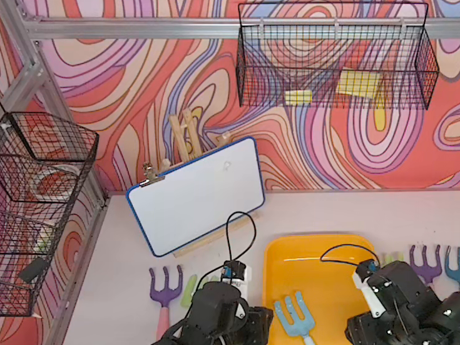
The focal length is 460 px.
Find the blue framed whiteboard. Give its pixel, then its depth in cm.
(166, 208), 92.8 cm
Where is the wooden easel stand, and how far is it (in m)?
(184, 141), 0.928 m
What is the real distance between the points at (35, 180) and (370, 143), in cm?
75.4
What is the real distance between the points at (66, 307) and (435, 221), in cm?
92.2
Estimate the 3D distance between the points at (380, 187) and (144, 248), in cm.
63.6
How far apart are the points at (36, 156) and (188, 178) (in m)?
0.295
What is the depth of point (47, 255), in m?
0.763
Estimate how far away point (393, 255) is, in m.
1.068
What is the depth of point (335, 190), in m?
1.259
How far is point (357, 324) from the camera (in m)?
0.737
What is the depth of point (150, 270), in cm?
105.0
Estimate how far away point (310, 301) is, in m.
0.999
